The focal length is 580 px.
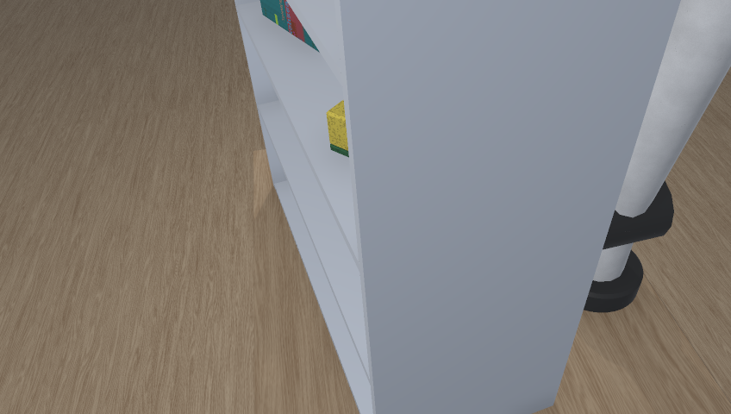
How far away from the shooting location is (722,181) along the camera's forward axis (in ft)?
6.50

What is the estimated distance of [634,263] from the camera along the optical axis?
0.74 meters

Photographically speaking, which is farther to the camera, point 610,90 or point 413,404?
point 413,404

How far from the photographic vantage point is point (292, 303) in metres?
0.77

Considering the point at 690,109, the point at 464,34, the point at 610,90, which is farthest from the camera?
the point at 690,109

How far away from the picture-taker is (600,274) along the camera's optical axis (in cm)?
71.5

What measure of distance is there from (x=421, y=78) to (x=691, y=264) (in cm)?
171.1

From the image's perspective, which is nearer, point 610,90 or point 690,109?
point 610,90

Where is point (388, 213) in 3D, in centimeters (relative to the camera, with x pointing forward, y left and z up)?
(36.4, -1.4, -0.4)

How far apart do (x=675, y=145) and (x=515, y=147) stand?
280 mm

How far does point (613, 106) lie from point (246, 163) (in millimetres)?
1937

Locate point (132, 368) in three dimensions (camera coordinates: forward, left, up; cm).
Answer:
(156.2, 62.6, -43.4)

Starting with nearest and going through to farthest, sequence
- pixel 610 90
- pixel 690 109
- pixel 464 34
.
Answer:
pixel 464 34 → pixel 610 90 → pixel 690 109

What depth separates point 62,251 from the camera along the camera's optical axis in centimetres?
191.0

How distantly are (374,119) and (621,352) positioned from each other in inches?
20.68

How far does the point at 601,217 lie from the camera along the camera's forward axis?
44.6 cm

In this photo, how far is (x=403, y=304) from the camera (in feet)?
1.41

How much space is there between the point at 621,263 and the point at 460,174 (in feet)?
1.42

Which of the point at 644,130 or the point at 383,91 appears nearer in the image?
the point at 383,91

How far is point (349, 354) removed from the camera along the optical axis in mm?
696

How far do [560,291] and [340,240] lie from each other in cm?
23.8

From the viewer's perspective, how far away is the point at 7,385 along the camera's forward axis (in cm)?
154.6

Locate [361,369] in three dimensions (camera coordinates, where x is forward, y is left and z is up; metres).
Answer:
(0.679, 0.005, -0.190)
